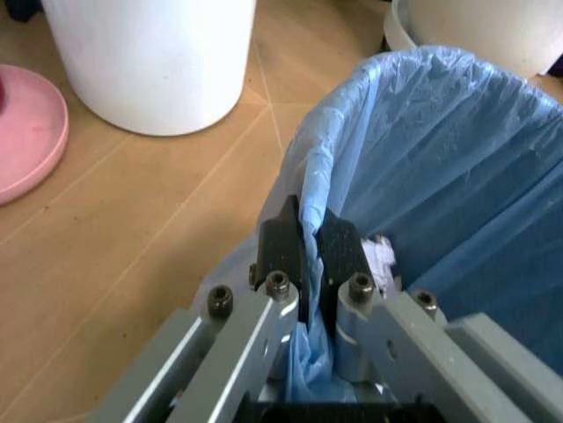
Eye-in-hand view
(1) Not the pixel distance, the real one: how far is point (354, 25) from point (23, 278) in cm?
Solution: 92.9 centimetres.
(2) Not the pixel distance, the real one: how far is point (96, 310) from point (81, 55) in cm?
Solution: 28.8 centimetres.
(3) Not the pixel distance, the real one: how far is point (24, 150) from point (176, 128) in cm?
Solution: 22.4 centimetres.
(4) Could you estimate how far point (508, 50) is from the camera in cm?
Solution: 60.0 centimetres.
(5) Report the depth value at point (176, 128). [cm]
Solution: 50.7 centimetres.
